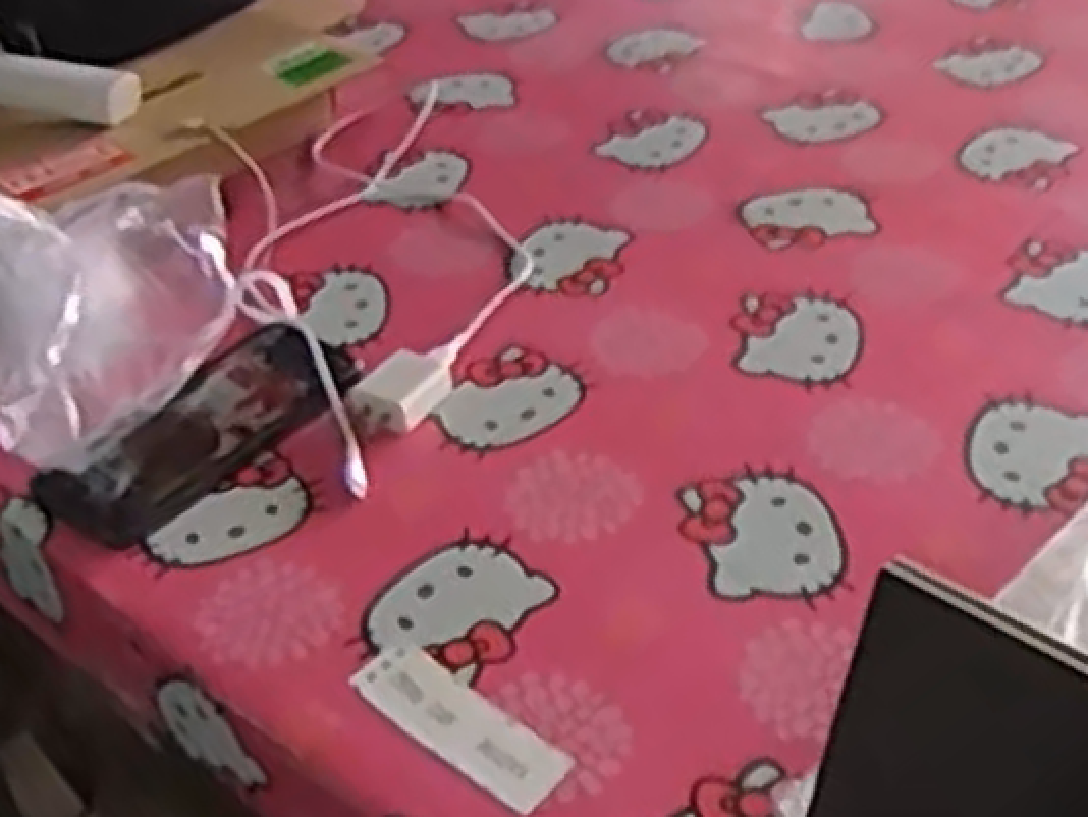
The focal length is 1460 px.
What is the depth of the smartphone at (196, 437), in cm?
75.9
